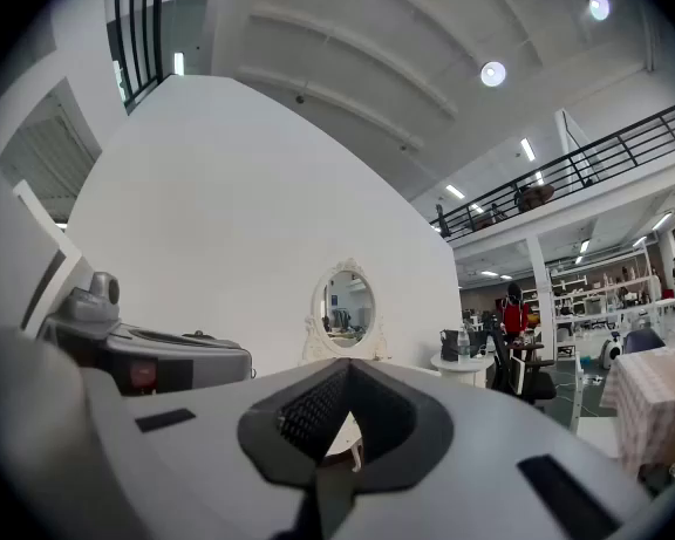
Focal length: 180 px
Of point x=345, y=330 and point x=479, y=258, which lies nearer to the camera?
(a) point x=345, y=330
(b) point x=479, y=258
a
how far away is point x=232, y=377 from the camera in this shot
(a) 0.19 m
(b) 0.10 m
b
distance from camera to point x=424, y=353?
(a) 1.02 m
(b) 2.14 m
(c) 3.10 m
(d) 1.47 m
d
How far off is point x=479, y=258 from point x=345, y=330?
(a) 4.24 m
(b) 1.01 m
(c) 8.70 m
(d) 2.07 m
a
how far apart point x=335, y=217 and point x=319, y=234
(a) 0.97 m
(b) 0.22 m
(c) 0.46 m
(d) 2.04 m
b
